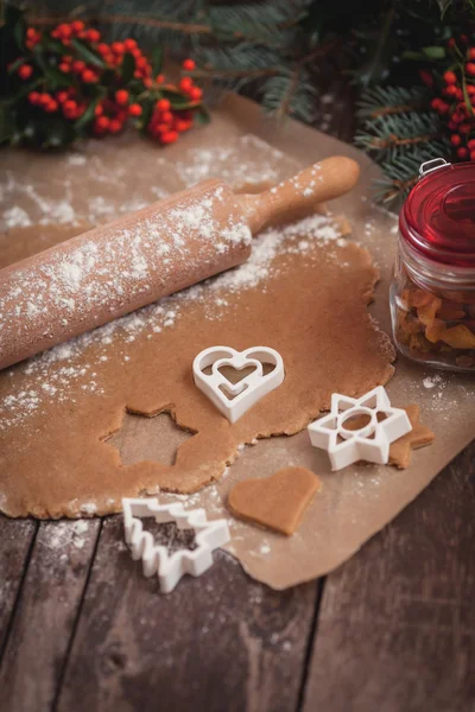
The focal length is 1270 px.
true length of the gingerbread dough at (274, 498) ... 2.1 inches
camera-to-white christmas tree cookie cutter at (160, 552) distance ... 27.9 inches
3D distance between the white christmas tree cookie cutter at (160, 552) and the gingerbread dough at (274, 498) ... 2.9 inches
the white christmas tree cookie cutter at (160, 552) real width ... 2.0 inches
